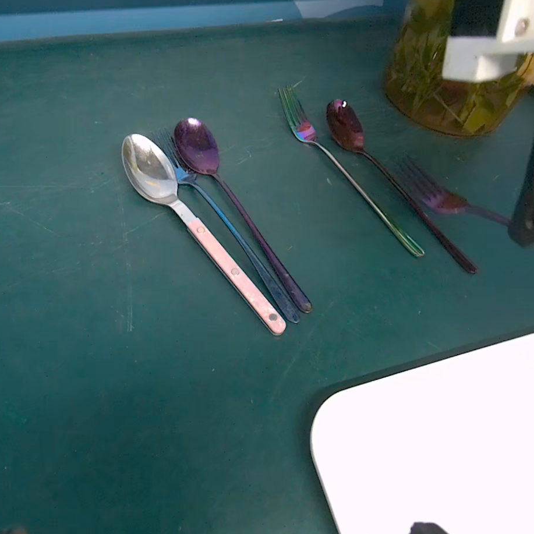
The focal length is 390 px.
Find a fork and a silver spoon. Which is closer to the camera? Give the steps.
Fork: at (290, 102), depth: about 41.9 cm
Silver spoon: at (150, 170), depth: about 33.2 cm
Depths: 33.2 < 41.9
Closer to the camera: silver spoon
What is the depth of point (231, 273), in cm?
30.4
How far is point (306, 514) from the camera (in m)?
0.24
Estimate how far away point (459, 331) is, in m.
0.31
